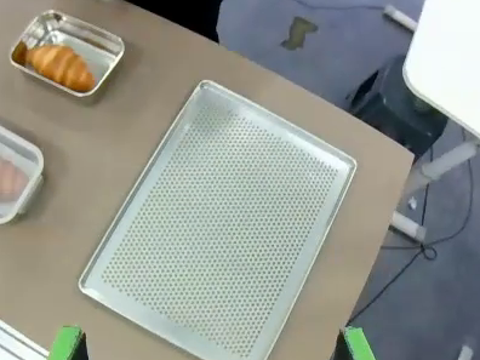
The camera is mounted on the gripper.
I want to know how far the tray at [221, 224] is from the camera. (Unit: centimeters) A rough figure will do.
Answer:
approximately 69 cm
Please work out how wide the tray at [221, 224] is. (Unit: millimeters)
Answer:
approximately 306 mm
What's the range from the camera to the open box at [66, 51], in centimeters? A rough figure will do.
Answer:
approximately 69 cm
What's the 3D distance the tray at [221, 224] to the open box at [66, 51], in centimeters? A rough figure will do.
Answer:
approximately 40 cm
